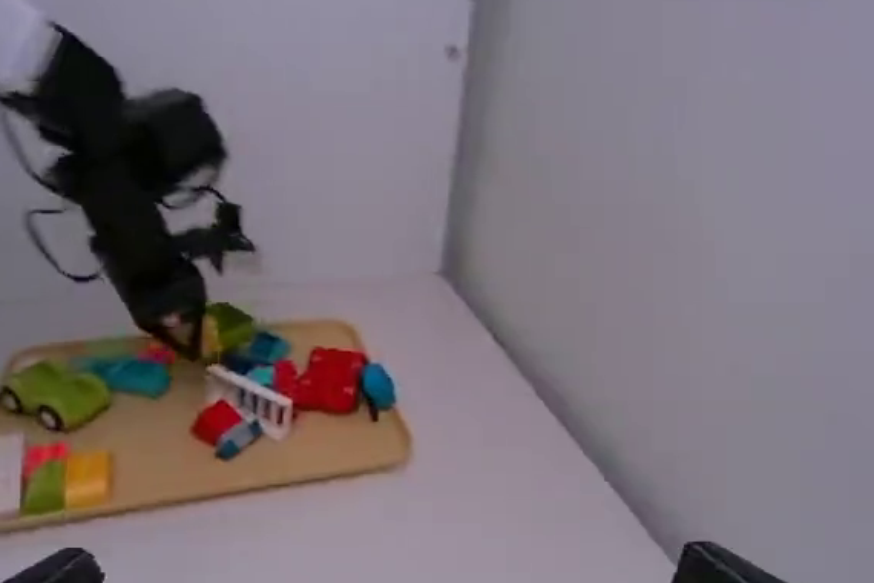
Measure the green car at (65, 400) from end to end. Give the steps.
Actual span ≈ 9.1 cm
Endpoints: (5, 381), (100, 411)
Apparent span = √((100 - 5)² + (411 - 381)²) = 100 px
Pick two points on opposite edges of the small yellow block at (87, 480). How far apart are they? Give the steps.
Actual span ≈ 3.5 cm
Endpoints: (65, 480), (109, 480)
Apparent span = 109 - 65 = 44 px
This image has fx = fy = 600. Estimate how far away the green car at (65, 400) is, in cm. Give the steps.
Distance = focal length × actual span / apparent span = 600 × 9.1 / 100 = 54.6 cm
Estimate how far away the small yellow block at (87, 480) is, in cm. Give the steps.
Distance = focal length × actual span / apparent span = 600 × 3.5 / 44 = 47.7 cm
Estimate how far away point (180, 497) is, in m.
0.496
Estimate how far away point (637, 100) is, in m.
0.516
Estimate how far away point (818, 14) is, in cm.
36.4
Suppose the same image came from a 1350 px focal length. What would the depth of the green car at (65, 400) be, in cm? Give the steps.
Distance = focal length × actual span / apparent span = 1350 × 9.1 / 100 = 122.8 cm
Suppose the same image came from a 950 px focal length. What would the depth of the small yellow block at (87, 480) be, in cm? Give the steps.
Distance = focal length × actual span / apparent span = 950 × 3.5 / 44 = 75.6 cm
